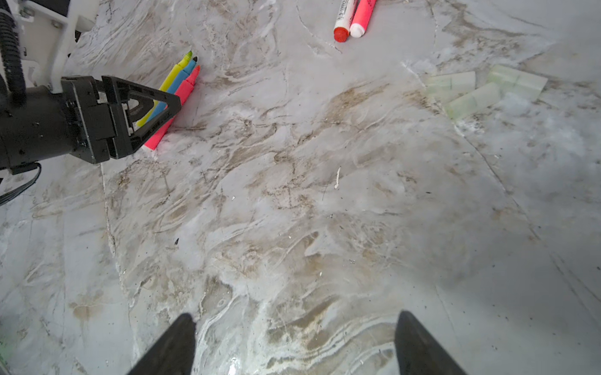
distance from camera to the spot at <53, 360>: 34 cm
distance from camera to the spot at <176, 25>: 43 cm
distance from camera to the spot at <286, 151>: 29 cm
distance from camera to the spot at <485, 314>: 19 cm
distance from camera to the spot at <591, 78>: 20 cm
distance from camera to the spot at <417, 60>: 26 cm
